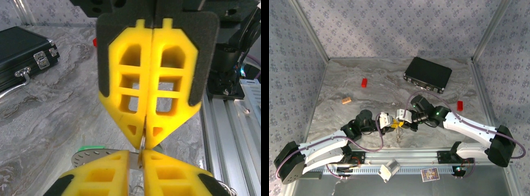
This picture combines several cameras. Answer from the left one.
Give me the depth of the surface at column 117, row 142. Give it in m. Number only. 0.266
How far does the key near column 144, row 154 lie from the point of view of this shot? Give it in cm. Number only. 8.2
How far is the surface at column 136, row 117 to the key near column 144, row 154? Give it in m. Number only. 0.019
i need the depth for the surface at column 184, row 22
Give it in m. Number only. 0.065
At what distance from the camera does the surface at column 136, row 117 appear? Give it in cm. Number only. 8.2
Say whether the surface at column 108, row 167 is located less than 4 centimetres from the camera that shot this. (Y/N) N
